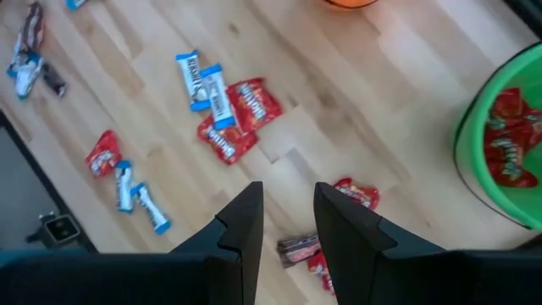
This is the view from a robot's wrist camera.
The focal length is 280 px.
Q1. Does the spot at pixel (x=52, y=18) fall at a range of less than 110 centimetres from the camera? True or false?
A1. True

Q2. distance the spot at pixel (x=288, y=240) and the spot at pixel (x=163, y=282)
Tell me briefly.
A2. I get 40.0 centimetres.

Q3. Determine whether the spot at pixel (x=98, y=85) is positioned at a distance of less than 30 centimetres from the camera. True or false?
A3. False

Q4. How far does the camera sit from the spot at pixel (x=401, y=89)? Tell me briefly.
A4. About 37.0 centimetres from the camera.

